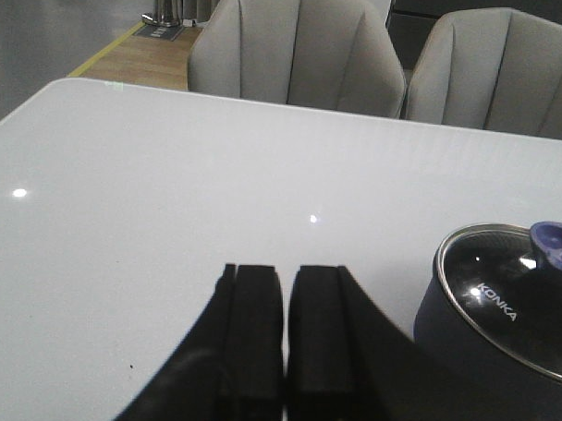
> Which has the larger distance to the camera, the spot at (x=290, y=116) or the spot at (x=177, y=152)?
The spot at (x=290, y=116).
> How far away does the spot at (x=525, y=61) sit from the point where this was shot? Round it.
Approximately 102 cm.
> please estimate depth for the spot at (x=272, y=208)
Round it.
Approximately 56 cm.
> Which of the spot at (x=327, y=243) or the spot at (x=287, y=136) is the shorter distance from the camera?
The spot at (x=327, y=243).
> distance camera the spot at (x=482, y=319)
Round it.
Approximately 33 cm.
